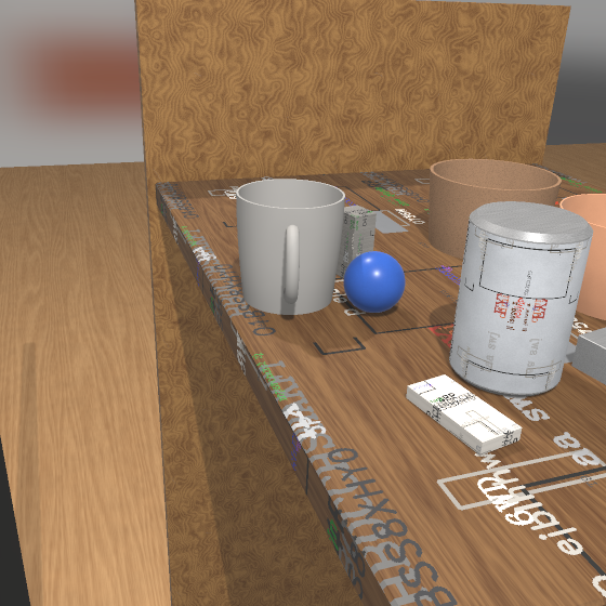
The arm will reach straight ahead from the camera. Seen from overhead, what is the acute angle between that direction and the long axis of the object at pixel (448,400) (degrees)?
31°

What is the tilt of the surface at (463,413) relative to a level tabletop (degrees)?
0°

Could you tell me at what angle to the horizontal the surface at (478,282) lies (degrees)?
90°

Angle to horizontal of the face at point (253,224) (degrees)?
88°

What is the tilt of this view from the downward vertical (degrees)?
65°

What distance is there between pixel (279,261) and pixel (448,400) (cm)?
17.2 centimetres

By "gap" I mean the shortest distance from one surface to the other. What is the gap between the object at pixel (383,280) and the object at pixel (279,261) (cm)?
0.8 centimetres

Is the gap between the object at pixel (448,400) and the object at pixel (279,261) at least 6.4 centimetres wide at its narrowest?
Yes

